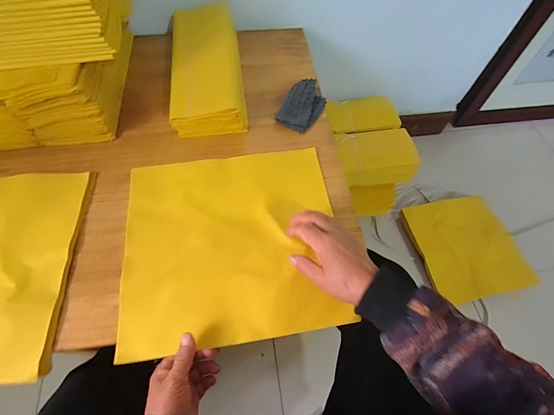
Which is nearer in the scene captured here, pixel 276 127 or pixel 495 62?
pixel 276 127

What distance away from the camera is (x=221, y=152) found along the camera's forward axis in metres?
0.537

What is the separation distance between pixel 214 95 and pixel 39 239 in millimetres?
343

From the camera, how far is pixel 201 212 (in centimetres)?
46.1

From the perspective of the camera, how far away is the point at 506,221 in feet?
4.411

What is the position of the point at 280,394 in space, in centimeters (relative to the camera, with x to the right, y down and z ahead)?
(0.9, 47.1, 73.8)

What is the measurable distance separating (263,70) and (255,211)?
35.2 centimetres

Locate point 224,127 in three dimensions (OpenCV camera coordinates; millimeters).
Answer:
(-94, -143, 524)

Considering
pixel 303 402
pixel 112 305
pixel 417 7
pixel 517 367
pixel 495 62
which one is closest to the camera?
pixel 517 367

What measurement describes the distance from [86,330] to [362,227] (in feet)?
2.634

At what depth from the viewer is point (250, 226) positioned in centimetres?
44.7

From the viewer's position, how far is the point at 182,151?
20.83 inches

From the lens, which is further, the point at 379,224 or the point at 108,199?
the point at 379,224

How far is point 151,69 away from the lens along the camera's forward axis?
0.625 m

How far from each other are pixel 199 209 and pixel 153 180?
9.9 cm

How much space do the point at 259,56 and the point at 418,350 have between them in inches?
24.92

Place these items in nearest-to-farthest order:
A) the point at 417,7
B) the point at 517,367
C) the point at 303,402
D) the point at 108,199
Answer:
1. the point at 517,367
2. the point at 108,199
3. the point at 303,402
4. the point at 417,7

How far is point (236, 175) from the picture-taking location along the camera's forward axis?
490mm

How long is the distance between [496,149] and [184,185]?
132.3 cm

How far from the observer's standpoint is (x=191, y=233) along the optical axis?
0.444m

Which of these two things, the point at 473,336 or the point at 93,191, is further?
the point at 93,191

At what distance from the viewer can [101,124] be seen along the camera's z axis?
0.501m

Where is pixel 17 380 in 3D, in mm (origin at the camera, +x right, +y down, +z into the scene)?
(-304, 203, 343)
